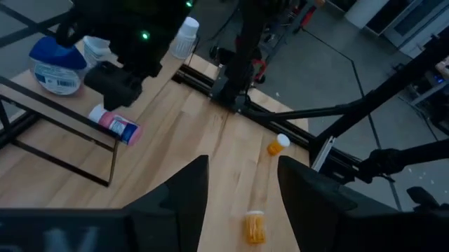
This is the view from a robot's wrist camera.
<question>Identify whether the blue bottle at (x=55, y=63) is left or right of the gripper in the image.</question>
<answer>left</answer>
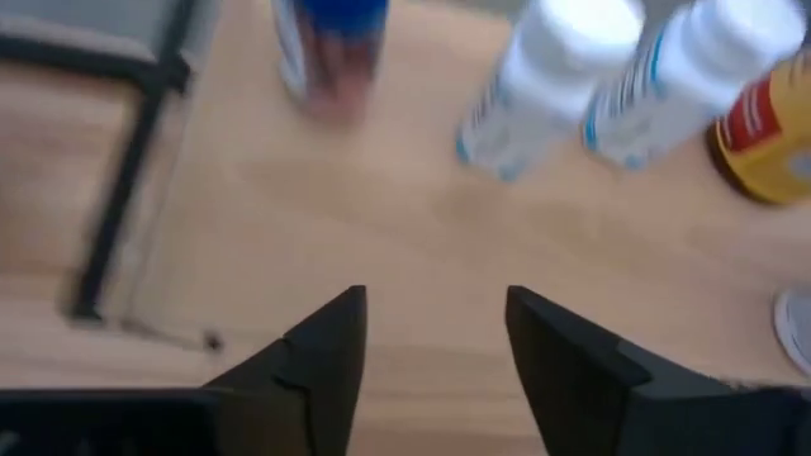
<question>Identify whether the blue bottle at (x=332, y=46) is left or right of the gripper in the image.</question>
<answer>left</answer>
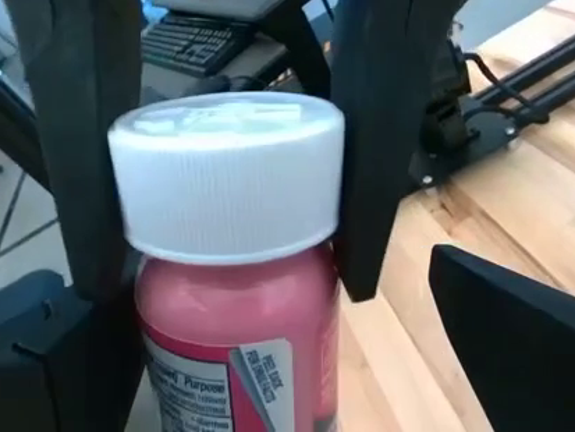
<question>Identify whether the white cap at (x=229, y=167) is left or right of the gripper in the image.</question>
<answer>left</answer>
